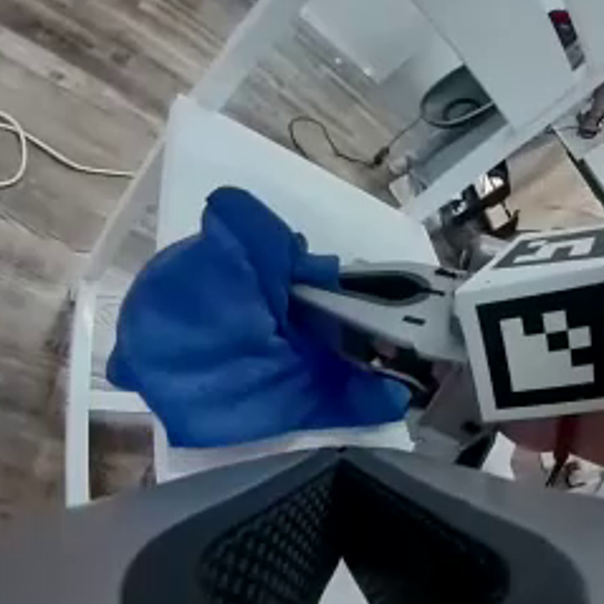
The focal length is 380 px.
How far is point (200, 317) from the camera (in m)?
0.20
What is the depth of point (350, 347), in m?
0.21
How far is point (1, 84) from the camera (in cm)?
59.5
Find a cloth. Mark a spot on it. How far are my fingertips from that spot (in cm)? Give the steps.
Where the fingertips would meet: pixel (362, 437), depth ≈ 11.0 cm
Cloth: pixel (218, 337), depth ≈ 19.6 cm
Ahead = object depth − fingertip depth = 19.6 − 11.0 = 8.6 cm
Right of the fingertips ≈ -7.0 cm
Down from the fingertips ≈ -1.3 cm
Total distance = √(ahead² + right² + down²) = √(8.6² + (-7.0)² + (-1.3)²) = 11.2 cm
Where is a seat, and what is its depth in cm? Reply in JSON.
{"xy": [185, 170], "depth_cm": 26.5}
